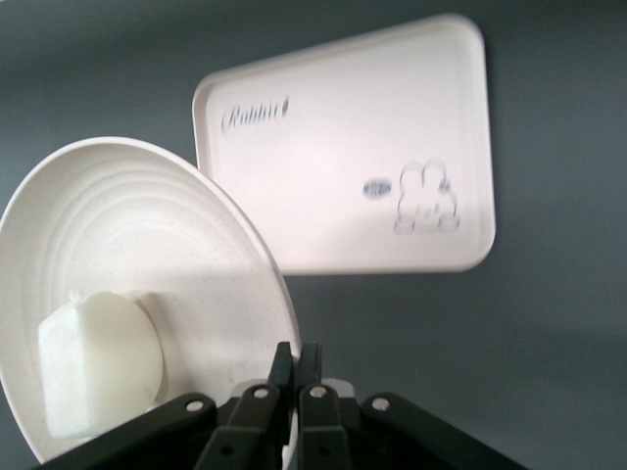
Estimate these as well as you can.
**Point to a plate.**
(x=156, y=235)

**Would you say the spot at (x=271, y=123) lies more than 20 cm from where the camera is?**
yes

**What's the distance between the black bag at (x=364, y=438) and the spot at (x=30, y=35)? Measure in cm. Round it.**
I can't tell, because I don't see any black bag.

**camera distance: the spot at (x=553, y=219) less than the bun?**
no

